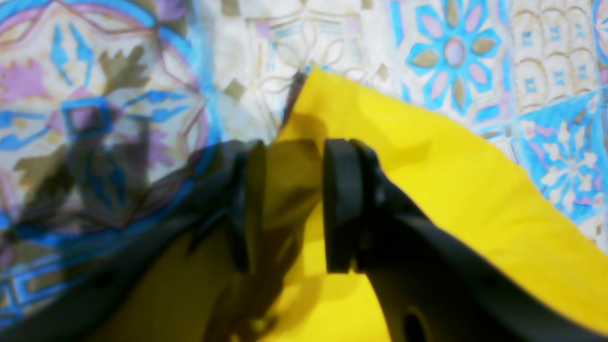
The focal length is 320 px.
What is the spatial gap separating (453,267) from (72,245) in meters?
0.12

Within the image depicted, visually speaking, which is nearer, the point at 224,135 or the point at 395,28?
the point at 224,135

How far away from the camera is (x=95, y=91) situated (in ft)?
0.37

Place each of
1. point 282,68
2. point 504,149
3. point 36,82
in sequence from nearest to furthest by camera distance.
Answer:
point 36,82, point 282,68, point 504,149

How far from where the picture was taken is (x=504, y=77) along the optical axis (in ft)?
0.64

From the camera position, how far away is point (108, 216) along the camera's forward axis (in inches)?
4.56

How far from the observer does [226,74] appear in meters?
0.13

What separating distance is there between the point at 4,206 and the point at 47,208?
12 millimetres

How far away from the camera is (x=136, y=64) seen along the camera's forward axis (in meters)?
0.12

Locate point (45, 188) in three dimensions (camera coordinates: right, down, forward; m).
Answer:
(-0.090, 0.006, 0.109)

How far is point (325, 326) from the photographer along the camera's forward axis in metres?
0.13

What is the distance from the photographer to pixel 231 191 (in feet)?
0.29

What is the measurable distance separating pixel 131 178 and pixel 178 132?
0.02m

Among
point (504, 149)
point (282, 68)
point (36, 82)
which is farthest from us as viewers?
point (504, 149)

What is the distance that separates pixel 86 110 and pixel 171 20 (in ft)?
0.15

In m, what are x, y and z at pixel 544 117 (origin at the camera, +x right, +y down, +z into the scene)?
(0.159, -0.035, 0.208)

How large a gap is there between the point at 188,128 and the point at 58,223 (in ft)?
0.18

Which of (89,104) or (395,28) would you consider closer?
(89,104)

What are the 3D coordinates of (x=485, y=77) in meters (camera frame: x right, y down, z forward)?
(0.107, -0.055, 0.187)

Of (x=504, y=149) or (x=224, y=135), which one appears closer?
(x=224, y=135)

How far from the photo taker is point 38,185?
10.8 cm

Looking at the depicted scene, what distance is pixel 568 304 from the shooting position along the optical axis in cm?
21.8

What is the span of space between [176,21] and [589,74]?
10.83 inches
